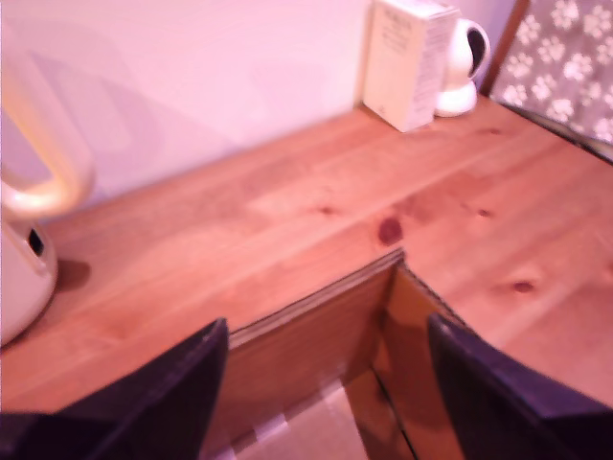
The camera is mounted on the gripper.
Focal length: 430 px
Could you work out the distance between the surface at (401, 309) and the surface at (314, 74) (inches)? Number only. 15.4
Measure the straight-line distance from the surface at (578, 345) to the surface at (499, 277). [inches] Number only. 3.3
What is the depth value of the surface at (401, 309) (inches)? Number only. 8.9
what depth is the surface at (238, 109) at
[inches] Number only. 20.0
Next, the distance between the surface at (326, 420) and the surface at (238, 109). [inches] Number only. 14.3
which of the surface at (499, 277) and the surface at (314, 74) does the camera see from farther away surface at (314, 74)
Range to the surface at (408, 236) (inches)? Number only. 17.5
